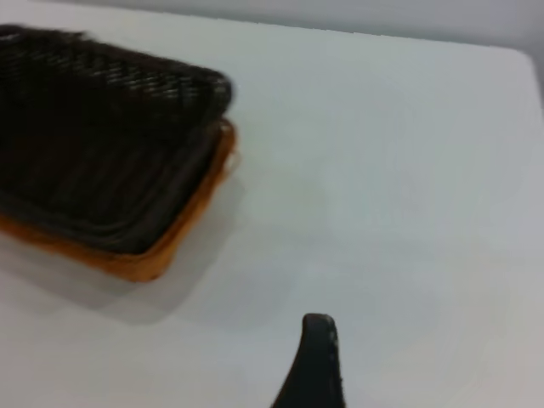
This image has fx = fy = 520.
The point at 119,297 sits 0.508 metres from the camera.
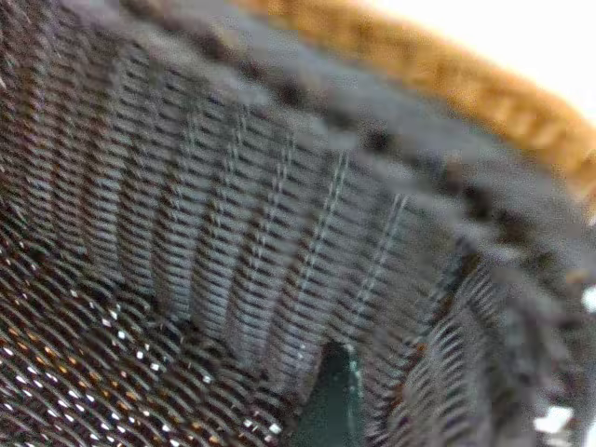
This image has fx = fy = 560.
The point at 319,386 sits 0.105 metres from the camera.
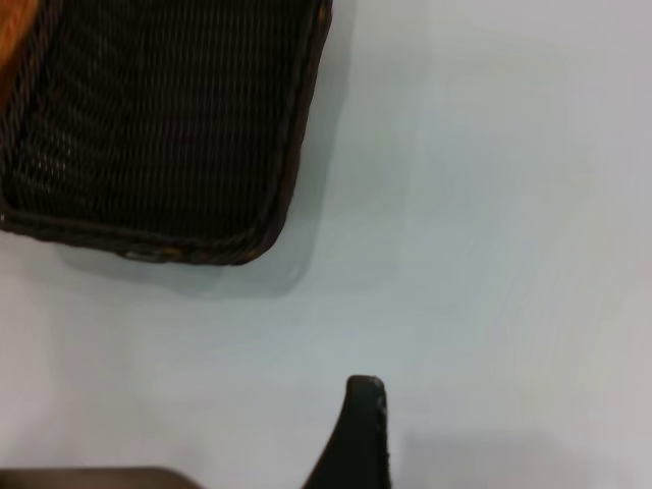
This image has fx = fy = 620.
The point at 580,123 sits 0.477 metres from the camera.
